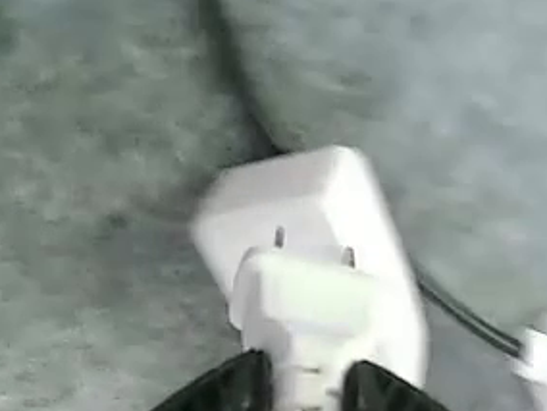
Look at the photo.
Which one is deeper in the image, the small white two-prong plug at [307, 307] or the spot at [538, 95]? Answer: The spot at [538, 95] is deeper.
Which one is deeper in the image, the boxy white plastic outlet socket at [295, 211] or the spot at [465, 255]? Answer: The spot at [465, 255] is deeper.
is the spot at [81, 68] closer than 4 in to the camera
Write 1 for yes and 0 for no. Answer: 0
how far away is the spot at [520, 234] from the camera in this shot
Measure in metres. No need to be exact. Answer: 0.19 m, roughly.
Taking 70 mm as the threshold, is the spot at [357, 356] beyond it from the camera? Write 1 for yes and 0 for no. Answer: 1
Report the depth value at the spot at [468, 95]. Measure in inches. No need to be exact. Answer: Around 7 in.
